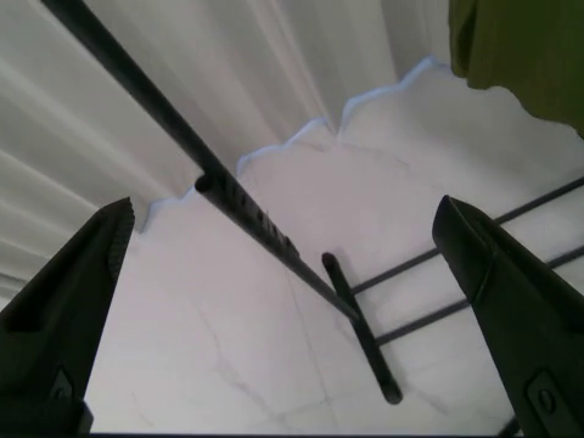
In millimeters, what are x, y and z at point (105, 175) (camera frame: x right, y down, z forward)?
(-629, -146, 1272)

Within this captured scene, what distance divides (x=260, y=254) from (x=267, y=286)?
0.354 ft

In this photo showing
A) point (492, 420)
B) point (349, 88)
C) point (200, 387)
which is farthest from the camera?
point (349, 88)

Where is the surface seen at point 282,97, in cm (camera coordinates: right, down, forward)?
(-3.0, -37.9, 123.8)

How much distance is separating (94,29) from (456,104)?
1.190m

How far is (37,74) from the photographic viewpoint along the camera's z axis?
0.892 m

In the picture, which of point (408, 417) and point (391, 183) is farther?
point (391, 183)

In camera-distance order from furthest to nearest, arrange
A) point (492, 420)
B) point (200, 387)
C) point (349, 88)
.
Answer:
1. point (349, 88)
2. point (200, 387)
3. point (492, 420)

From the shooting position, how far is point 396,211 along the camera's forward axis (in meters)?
1.164

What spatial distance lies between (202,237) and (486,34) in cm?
102.4

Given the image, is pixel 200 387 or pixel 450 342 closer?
pixel 450 342

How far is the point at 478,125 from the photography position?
46.86 inches

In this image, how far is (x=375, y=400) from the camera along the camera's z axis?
968 mm

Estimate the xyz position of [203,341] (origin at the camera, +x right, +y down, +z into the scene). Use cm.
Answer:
(-27.1, 37.6, 118.5)

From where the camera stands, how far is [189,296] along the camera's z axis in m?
1.274

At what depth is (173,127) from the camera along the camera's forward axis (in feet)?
1.176

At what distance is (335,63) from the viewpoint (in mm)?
1193

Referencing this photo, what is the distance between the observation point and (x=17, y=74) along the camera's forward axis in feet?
2.870

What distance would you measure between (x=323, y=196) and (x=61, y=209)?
0.871 m

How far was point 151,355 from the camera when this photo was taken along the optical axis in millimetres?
1224

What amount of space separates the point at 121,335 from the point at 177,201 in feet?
1.704

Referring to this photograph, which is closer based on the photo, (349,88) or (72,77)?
(72,77)

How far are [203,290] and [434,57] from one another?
1.055 meters
